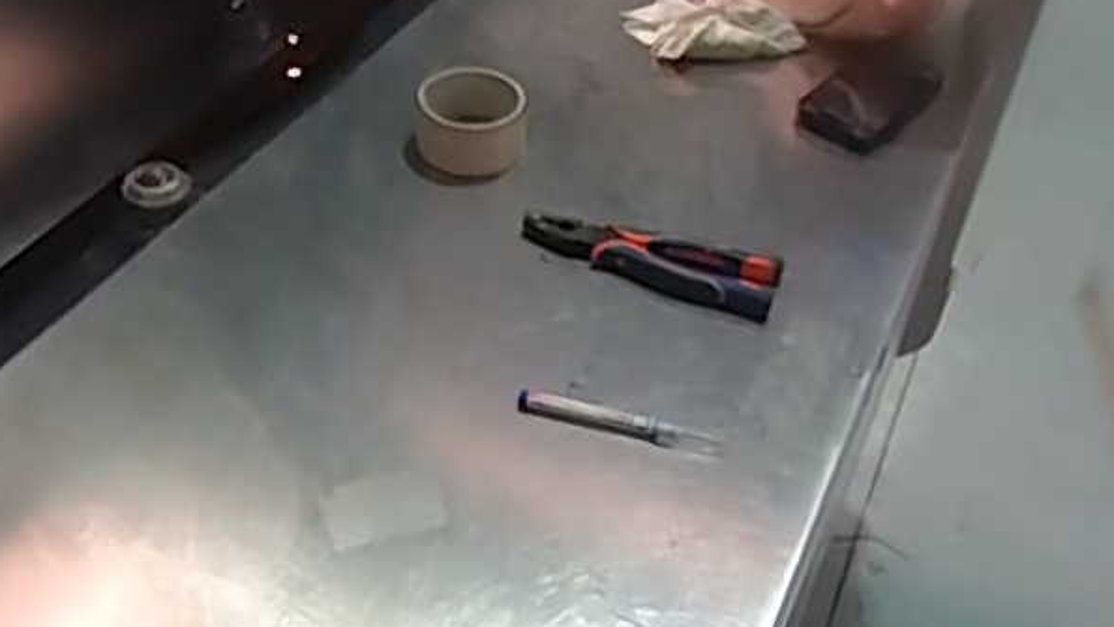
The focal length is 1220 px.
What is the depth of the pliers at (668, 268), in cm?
93.2
